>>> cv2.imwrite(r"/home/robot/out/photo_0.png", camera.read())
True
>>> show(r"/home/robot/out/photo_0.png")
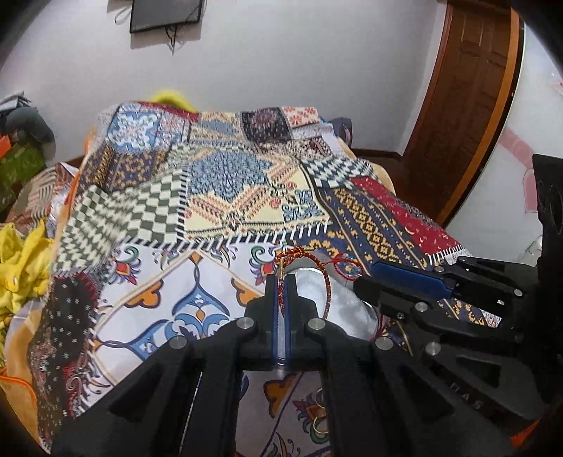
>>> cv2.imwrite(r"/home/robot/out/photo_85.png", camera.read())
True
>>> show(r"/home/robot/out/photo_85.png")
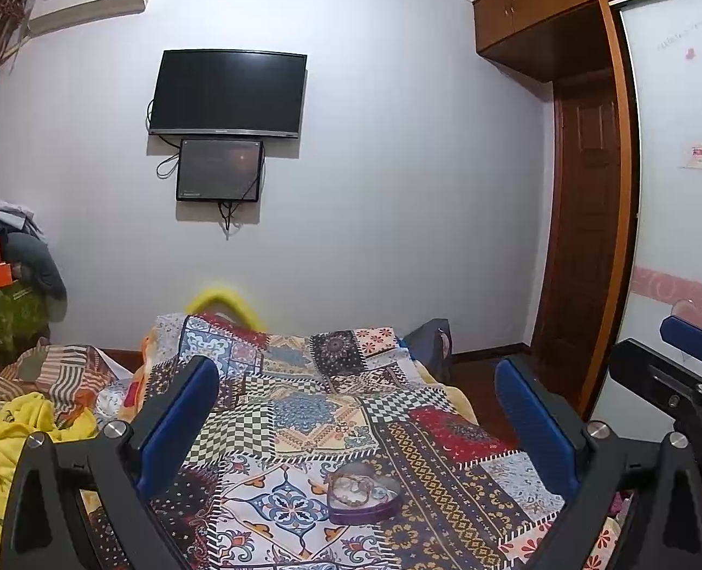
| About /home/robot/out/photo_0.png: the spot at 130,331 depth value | 114 mm |
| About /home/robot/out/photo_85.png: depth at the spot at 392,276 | 1807 mm |
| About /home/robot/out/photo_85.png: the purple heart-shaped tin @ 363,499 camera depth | 373 mm |
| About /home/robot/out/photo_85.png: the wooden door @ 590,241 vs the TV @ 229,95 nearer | the TV |
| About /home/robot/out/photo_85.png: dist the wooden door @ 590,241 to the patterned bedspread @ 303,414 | 1952 mm |
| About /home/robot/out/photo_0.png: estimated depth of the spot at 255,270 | 204 mm |
